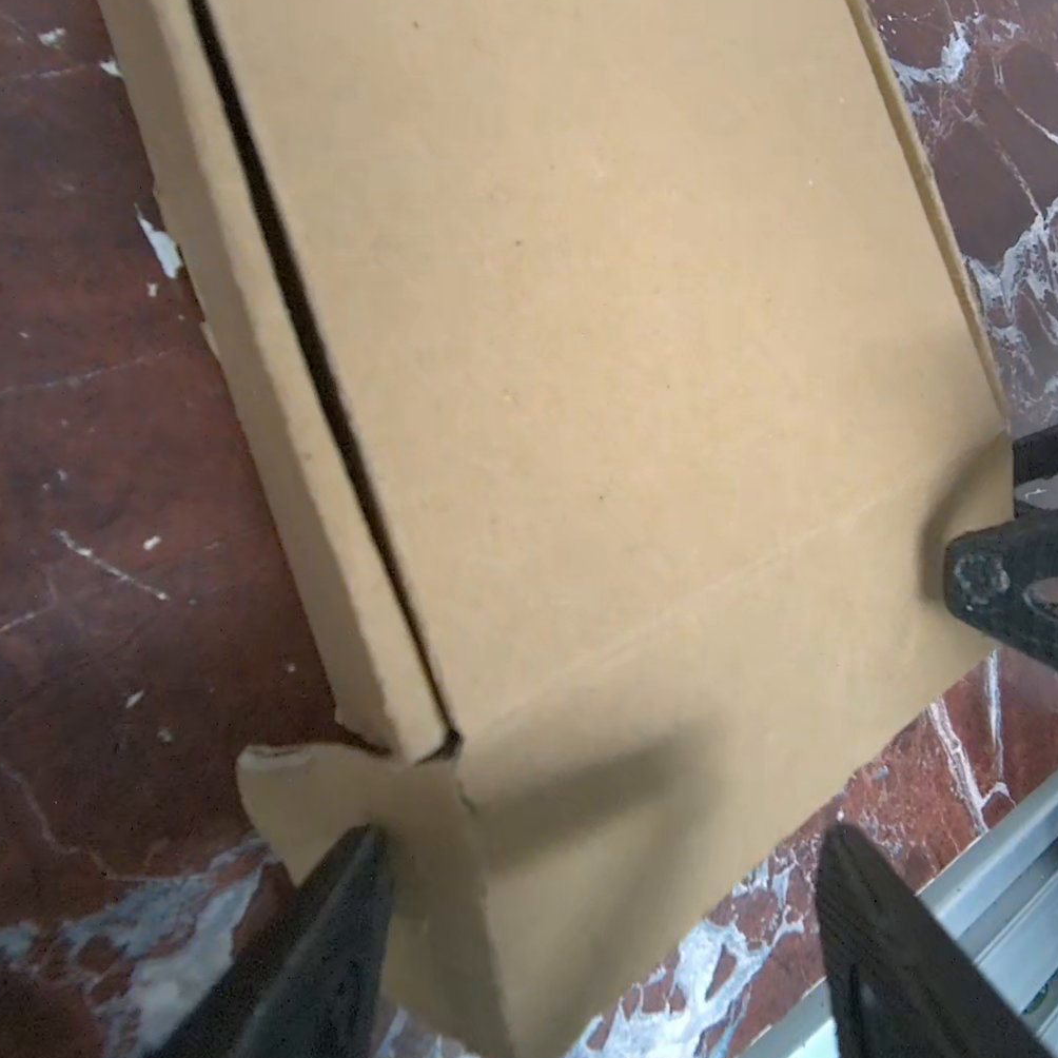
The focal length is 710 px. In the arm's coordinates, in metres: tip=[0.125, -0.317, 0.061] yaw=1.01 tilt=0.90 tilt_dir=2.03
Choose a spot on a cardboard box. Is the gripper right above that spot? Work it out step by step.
Cardboard box: pixel (554, 214)
Spot straight below the gripper: (588, 857)
Gap right in the picture ≈ -0.009 m
Gap up in the picture ≈ 0.089 m
Picture right, in the arm's axes = (cos(yaw), sin(yaw)) = (cos(1.01), sin(1.01)) = (0.532, 0.847)
Picture up, in the arm's axes = (-sin(yaw), cos(yaw)) = (-0.847, 0.532)
Move = gap right · picture right + gap up · picture up = -0.009 · (0.532, 0.847) + 0.089 · (-0.847, 0.532) = (-0.080, 0.040) m
Goal = tip + move = (0.125, -0.317) + (-0.080, 0.040) = (0.045, -0.277) m
Distance to move = √((-0.080)² + 0.040²) = 0.089 m
Lined up (within 0.02 m)? 0.089 ≥ 0.02, so no
